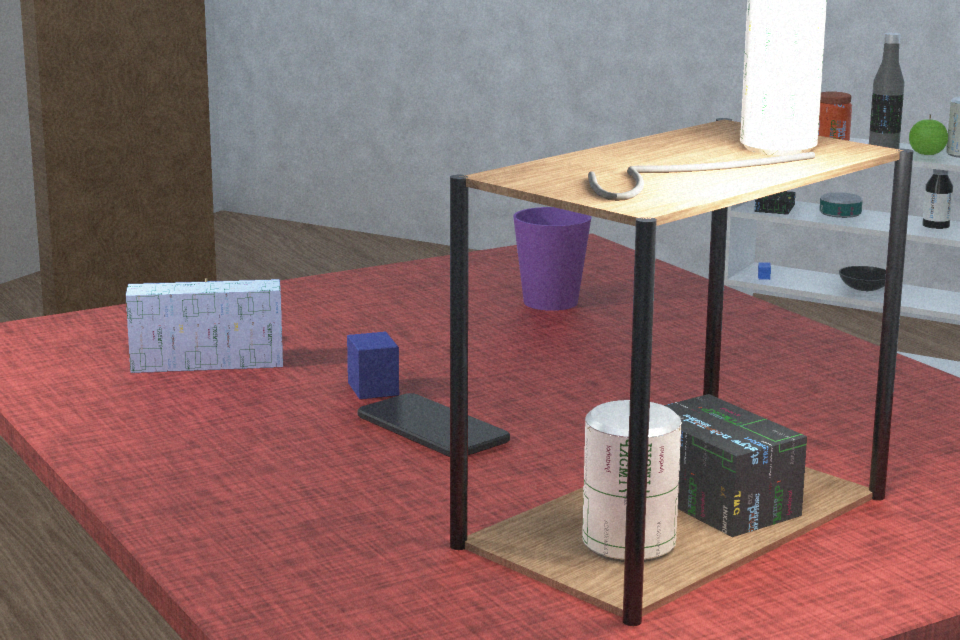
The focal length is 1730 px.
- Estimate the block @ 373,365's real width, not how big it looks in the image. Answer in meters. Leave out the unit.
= 0.05
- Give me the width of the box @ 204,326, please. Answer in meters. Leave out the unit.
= 0.09
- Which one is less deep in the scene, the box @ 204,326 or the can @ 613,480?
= can
